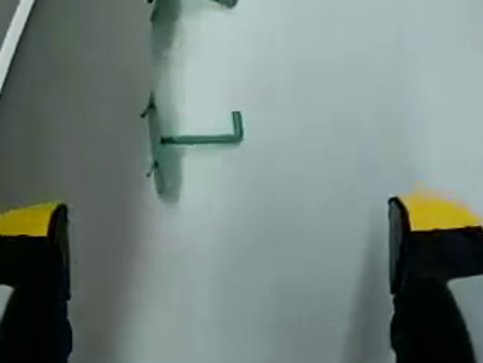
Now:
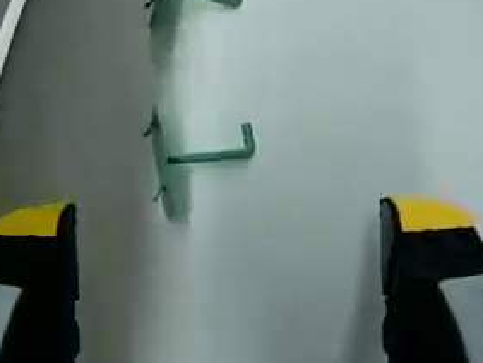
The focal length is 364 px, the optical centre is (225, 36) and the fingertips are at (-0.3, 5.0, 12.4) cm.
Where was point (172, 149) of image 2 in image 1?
[166, 131]
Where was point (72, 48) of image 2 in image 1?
[78, 38]
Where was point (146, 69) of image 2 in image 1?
[145, 59]
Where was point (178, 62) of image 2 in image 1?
[176, 56]
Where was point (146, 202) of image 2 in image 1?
[139, 179]
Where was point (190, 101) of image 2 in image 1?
[186, 92]
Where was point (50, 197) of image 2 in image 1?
[42, 196]
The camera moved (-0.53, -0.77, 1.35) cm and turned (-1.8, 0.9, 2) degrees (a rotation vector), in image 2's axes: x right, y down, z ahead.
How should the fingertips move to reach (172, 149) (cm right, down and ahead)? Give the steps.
In image 1: (166, 131)
Lens distortion: small
With the camera's turn undone = (166, 131) rotated by (1.8, -0.9, -2) degrees = (164, 121)
Parallax in y = 121 - 149 = -28 px
Pixels from centre = 121 - 36 = 85 px
Depth = (focal length × move down - pixels from centre × move ahead) / parallax = (364 × (-0.77) - 85 × 1.35) / (-28) = (-280.28 - 114.75) / (-28) = -395.03 / (-28) = 14.1 cm
Right of the camera ≈ -2.1 cm
Down from the camera ≈ 4.6 cm
From the fingertips = (right, down, depth) - fingertips = (-2.1, 4.6, 14.1) - (-0.3, 5.0, 12.4) = (-1.8, -0.4, 1.7) cm
Is that point where the fingertips would close? no
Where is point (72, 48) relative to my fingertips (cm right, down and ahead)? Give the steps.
In image 1: (78, 38)
Lens distortion: significant, but it mostly cancels in the depth
With the camera's turn undone = (78, 38) rotated by (1.8, -0.9, -2) degrees = (71, 32)
Parallax in y = 32 - 48 = -16 px
Pixels from centre = 32 - 36 = -4 px
Depth = (focal length × move down - pixels from centre × move ahead) / parallax = (364 × (-0.77) - (-4) × 1.35) / (-16) = (-280.28 - (-5.4)) / (-16) = -274.88 / (-16) = 17.2 cm
Right of the camera ≈ -7.7 cm
Down from the camera ≈ 0.6 cm
From the fingertips = (right, down, depth) - fingertips = (-7.7, 0.6, 17.2) - (-0.3, 5.0, 12.4) = (-7.4, -4.4, 4.8) cm
Is that point where the fingertips would close? no
